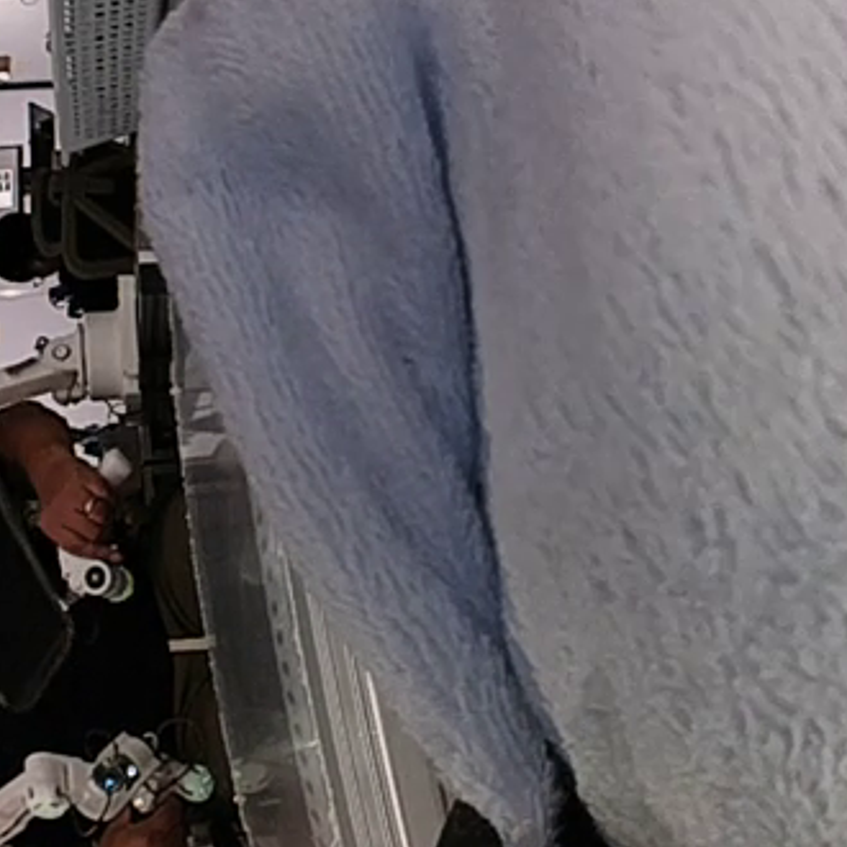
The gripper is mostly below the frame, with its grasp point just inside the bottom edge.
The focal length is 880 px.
Determine the lateral and vertical displacement of the end effector required to align it with the towel @ (778, 250) in the gripper frame. Answer in inches. Format: JSON Count right and up as positive.
=> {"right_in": 0.6, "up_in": 2.8}
